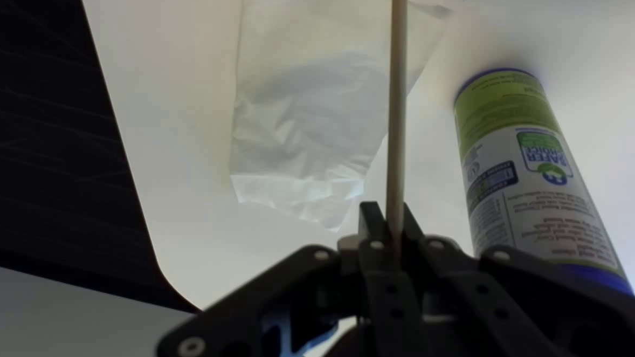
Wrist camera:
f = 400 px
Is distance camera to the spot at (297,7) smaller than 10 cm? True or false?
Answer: False
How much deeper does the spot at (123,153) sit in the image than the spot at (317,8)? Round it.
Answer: 129 cm
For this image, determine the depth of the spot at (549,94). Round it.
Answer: 24 cm
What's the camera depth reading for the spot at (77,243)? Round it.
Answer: 208 cm
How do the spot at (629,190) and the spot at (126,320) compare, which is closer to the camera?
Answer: The spot at (629,190)
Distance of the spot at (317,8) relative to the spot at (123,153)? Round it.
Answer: 149 cm
